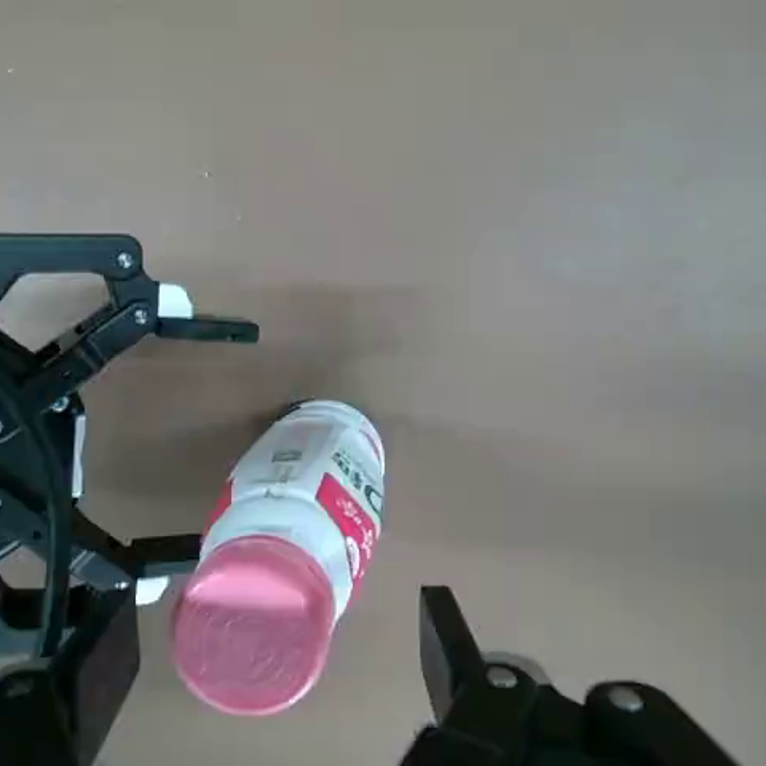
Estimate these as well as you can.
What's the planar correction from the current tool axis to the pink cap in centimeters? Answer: Roughly 0.7 centimeters to the left and 0.1 centimeters down.
